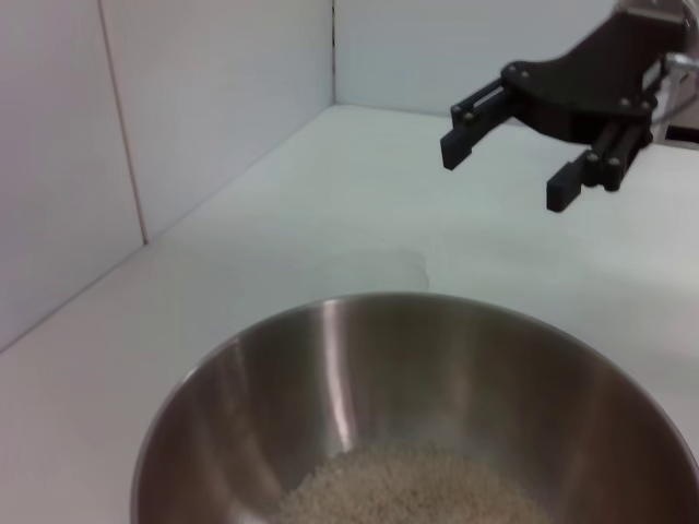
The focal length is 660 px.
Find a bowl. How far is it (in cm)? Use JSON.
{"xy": [362, 371], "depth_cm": 36.7}
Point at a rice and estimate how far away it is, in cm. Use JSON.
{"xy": [415, 502], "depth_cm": 34.8}
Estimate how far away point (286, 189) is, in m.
0.671
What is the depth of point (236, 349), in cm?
32.2
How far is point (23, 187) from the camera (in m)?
0.445
